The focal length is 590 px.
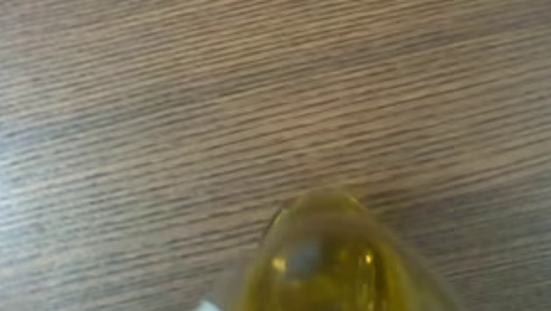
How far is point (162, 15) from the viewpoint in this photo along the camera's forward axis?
0.208 meters

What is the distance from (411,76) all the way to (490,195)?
50 millimetres

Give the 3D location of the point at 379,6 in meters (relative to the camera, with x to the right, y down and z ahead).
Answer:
(0.037, -0.052, 0.202)

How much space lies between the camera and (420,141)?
0.653ft

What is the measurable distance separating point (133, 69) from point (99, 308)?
0.083m

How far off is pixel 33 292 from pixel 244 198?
80 millimetres

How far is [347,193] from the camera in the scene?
201mm

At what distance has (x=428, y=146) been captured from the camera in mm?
199

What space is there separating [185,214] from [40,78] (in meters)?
0.068

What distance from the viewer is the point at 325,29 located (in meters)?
0.203

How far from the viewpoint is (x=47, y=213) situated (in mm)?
209

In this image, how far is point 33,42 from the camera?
21.2 centimetres

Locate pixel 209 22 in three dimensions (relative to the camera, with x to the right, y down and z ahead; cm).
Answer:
(-2.2, -4.6, 20.7)

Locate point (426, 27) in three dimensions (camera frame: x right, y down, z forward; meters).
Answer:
(0.053, -0.044, 0.200)

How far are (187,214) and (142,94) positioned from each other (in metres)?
0.044

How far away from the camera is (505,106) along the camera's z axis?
19.7 cm

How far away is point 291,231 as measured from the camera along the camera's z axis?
0.643 feet
